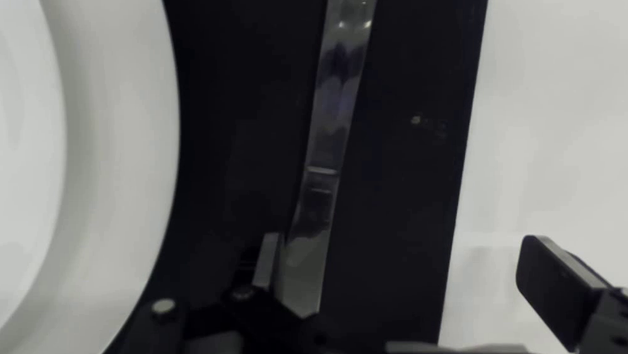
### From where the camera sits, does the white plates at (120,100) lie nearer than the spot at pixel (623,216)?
yes

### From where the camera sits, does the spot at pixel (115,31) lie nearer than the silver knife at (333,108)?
yes

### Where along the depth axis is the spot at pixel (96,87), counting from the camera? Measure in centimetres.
~12.0 centimetres

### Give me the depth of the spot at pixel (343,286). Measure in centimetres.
~16.6 centimetres

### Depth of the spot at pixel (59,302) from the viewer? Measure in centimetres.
~13.2 centimetres

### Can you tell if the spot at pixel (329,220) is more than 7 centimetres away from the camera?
yes

